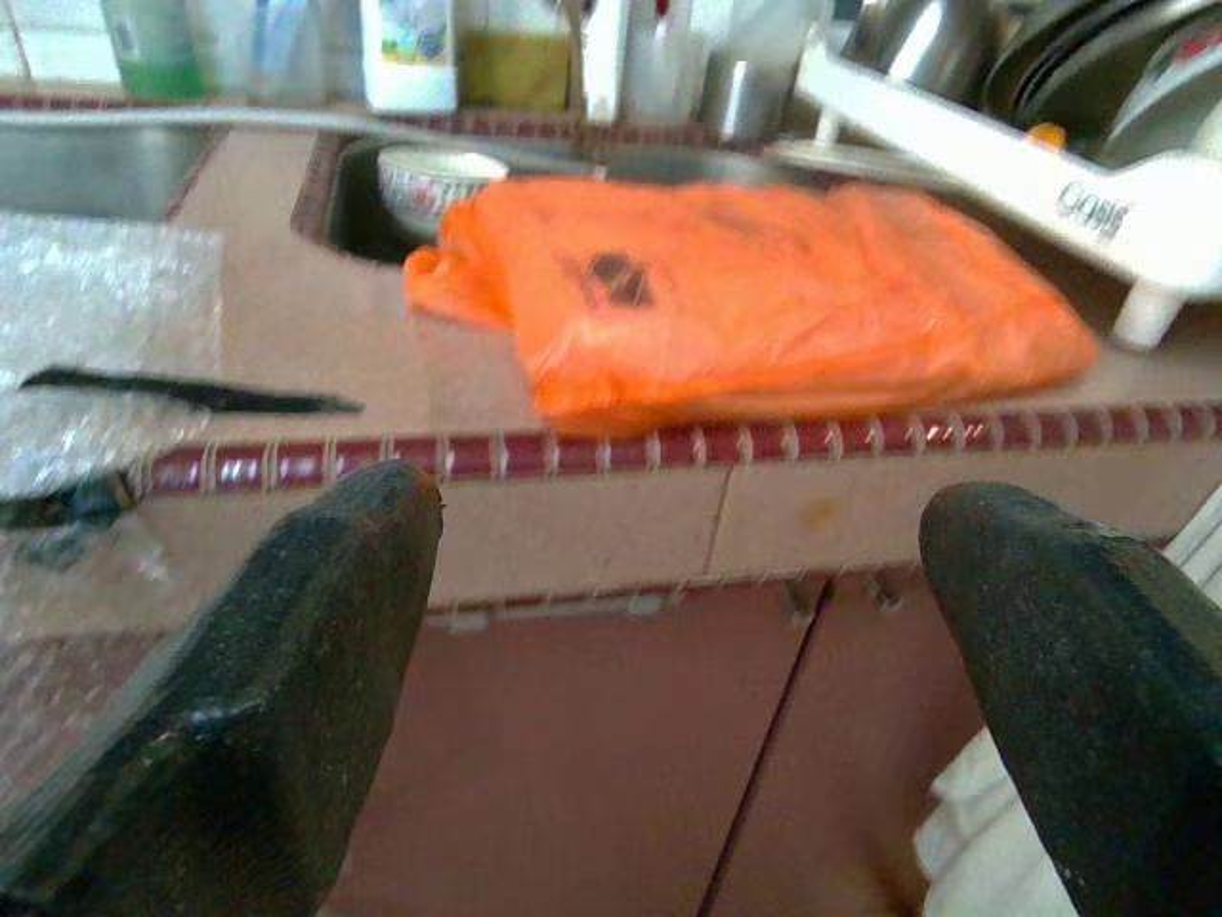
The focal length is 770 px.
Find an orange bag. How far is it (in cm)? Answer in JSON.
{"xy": [659, 306], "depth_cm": 29.0}
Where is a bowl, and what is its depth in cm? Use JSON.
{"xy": [422, 180], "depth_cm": 58.1}
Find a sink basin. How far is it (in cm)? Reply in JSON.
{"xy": [125, 172], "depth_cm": 62.1}
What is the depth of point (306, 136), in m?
0.591
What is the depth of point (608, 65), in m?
0.695
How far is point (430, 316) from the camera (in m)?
0.361
